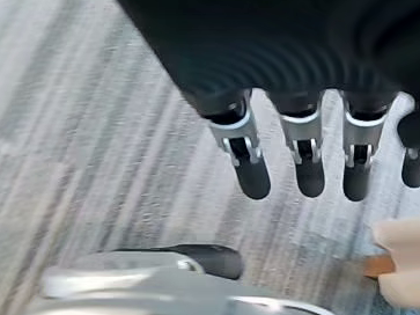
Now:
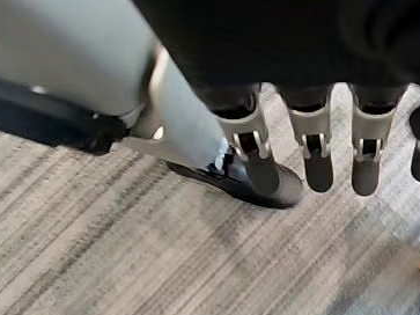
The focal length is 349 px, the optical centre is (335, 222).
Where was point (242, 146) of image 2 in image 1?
on the gripper
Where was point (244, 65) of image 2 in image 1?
on the gripper
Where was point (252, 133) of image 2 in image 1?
on the gripper
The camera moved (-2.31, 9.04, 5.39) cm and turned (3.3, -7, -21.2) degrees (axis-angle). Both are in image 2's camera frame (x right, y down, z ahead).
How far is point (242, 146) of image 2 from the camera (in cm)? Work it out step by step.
Same point in image 1: it moves with the camera, so can't triangulate
Depth ≈ 14.1 cm
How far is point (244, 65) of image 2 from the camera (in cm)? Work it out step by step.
Same point in image 1: it moves with the camera, so can't triangulate
Depth ≈ 8.3 cm
